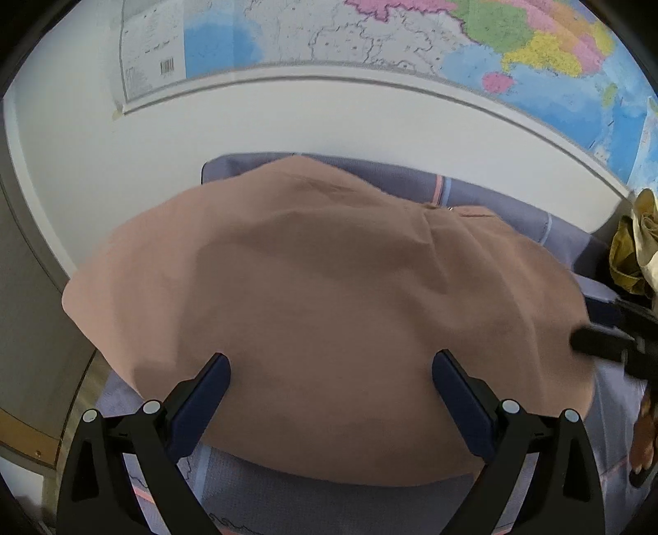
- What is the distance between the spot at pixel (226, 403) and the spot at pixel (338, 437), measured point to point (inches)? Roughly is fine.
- About 2 in, straight-line.
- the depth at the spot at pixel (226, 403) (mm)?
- Approximately 104 mm.
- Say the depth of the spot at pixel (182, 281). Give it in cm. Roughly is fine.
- Roughly 14 cm from the viewpoint.
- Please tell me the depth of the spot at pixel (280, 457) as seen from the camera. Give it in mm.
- Looks like 93 mm.
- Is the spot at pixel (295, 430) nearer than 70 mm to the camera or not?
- No
